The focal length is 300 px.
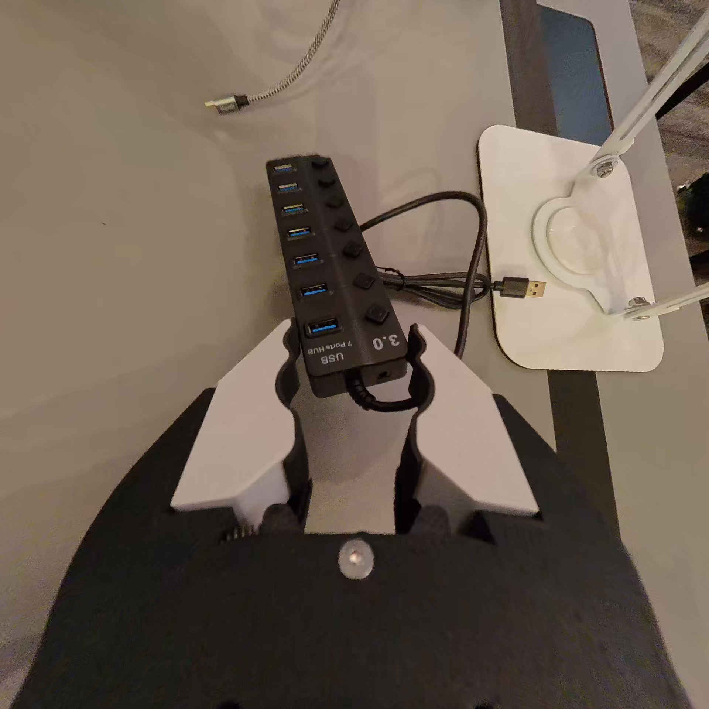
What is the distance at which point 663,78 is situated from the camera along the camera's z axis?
0.198 metres

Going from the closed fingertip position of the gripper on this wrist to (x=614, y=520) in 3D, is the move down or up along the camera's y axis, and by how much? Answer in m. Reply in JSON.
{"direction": "down", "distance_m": 0.142}

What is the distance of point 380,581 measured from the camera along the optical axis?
0.047m

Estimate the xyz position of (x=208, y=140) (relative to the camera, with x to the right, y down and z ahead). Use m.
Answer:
(-0.108, -0.157, 0.219)

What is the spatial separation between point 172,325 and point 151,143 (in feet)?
0.441

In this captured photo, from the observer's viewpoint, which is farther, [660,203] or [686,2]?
[686,2]

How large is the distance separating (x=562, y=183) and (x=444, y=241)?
142mm

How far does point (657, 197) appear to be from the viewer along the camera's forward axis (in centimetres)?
30.6

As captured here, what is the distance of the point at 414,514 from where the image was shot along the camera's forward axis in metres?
0.192

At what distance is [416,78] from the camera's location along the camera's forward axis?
0.271 meters

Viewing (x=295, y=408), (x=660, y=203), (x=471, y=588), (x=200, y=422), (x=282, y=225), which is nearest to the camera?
(x=471, y=588)

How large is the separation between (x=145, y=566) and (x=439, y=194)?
266mm

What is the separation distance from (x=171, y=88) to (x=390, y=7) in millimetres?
220

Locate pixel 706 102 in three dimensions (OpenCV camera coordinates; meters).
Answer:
(2.058, -1.473, 1.737)

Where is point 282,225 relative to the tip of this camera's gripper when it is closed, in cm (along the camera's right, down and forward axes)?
(-4.0, -5.7, 1.3)

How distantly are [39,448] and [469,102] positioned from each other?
1.373 feet

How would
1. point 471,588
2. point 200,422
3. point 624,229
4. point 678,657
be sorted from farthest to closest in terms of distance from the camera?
point 624,229 > point 678,657 > point 200,422 > point 471,588

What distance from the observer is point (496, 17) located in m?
0.307

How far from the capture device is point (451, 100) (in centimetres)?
27.4

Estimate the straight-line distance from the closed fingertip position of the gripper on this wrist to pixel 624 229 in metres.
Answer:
0.305

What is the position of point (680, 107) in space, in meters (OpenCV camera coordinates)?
(1.834, -1.389, 1.674)

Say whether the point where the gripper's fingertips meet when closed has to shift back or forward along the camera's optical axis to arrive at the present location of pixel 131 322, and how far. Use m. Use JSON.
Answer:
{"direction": "forward", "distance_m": 0.033}

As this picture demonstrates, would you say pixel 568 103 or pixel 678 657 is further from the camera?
pixel 568 103

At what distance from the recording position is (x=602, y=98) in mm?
317

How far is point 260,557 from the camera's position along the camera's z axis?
0.163 ft

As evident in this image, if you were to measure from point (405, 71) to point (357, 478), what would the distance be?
34.9 cm

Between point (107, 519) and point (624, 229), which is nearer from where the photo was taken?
point (107, 519)
